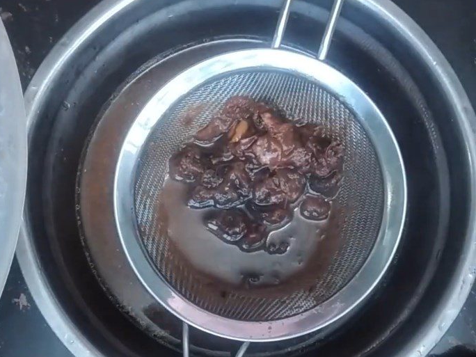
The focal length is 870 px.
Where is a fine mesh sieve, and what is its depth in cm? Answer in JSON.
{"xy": [343, 206], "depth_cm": 45.8}
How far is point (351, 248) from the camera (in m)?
0.449
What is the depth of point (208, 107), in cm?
44.8
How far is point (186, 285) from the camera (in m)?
0.448
